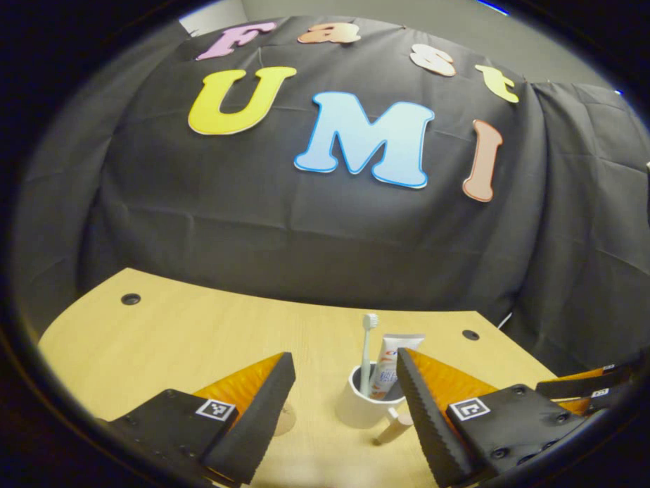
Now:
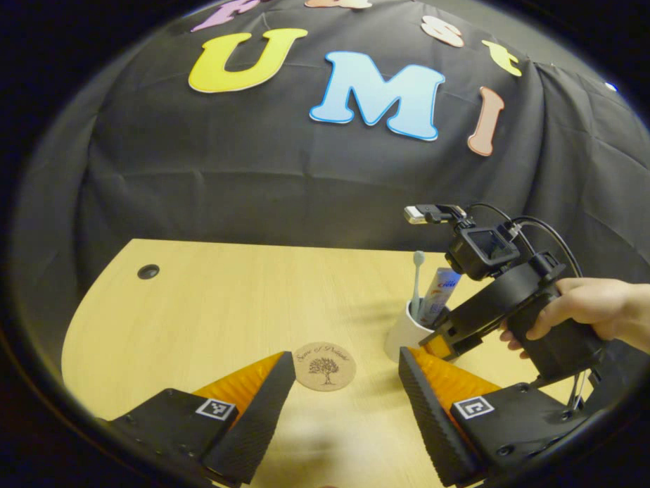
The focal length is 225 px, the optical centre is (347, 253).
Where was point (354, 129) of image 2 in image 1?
[338, 179]
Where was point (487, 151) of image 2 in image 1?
[486, 196]
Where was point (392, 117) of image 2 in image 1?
[377, 163]
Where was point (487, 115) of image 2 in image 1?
[483, 154]
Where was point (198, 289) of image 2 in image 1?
[164, 324]
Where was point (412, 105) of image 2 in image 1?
[399, 149]
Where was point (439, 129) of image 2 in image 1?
[428, 175]
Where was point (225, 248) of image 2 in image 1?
[202, 292]
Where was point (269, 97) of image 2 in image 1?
[257, 142]
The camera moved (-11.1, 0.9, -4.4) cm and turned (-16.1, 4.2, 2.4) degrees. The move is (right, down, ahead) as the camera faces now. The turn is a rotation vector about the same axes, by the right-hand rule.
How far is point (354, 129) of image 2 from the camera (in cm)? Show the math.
In image 1: (338, 179)
Lens distortion: too large to triangulate
Depth by eye ≈ 61.2 cm
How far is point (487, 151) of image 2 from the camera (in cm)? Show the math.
In image 1: (486, 196)
Lens distortion: too large to triangulate
Depth by eye ≈ 70.4 cm
